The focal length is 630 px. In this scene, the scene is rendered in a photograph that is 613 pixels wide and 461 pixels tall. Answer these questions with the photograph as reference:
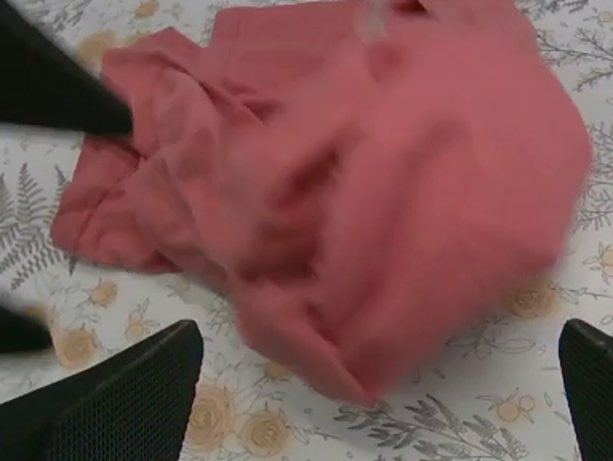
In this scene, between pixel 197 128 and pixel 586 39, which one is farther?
pixel 586 39

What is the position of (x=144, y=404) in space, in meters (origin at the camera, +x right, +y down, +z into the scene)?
(-0.029, 0.032, 0.117)

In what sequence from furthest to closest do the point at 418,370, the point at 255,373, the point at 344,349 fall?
1. the point at 255,373
2. the point at 418,370
3. the point at 344,349

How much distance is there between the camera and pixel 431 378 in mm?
347

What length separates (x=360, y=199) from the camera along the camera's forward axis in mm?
249

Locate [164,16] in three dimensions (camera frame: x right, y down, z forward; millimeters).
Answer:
(-115, -174, 537)

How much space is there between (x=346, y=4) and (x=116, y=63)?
18.1cm

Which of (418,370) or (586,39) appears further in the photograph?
(586,39)

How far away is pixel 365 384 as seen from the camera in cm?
26.4

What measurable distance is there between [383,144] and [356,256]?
4.7 centimetres

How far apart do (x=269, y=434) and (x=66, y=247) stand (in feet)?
0.67

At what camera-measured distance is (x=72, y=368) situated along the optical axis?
422 millimetres

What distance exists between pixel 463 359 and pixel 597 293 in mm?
85

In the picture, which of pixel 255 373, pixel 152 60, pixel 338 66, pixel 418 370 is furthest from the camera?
pixel 152 60

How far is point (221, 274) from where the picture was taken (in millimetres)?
402

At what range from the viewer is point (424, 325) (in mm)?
255

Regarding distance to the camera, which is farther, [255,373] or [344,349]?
[255,373]

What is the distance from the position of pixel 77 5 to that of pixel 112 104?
0.44 m

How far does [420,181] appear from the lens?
25.6 centimetres

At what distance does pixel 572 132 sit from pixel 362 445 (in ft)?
0.66

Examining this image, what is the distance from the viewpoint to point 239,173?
289mm

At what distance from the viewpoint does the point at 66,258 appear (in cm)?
46.3

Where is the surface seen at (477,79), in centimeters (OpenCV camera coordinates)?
(7.8, -6.9, 28.1)
